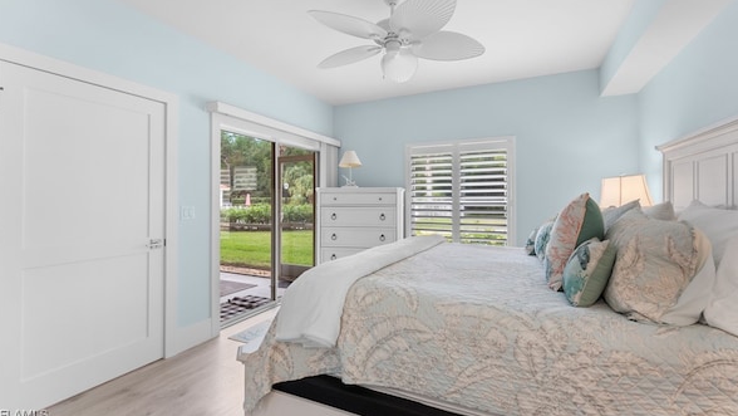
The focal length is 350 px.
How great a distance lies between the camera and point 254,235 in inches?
158

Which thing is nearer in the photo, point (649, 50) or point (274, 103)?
point (649, 50)

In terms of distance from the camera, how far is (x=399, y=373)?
137cm

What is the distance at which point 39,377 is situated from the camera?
203cm

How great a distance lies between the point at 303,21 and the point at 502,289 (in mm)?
2362

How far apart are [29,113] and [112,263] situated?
1009mm

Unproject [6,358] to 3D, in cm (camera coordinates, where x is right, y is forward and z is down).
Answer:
(-193, 191, 80)

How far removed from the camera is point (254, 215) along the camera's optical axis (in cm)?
395

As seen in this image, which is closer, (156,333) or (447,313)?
(447,313)

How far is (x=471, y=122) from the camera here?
4090 millimetres

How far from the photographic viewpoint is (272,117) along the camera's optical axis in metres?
3.76

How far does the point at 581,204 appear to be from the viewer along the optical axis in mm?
1562

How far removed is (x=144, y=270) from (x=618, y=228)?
9.70 ft

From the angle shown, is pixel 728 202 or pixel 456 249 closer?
pixel 728 202

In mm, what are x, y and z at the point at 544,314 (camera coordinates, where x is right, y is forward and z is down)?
(614, 1204, 373)

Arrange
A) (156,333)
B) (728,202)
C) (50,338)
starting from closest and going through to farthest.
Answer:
1. (728,202)
2. (50,338)
3. (156,333)

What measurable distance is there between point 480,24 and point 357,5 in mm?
954

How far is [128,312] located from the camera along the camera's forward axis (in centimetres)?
248

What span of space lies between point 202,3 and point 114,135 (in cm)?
108

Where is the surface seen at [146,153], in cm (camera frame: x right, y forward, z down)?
(-163, 256, -40)

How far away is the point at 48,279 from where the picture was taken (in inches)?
81.5

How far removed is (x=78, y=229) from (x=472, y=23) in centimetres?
304

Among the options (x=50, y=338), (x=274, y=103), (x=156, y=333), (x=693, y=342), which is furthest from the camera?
(x=274, y=103)
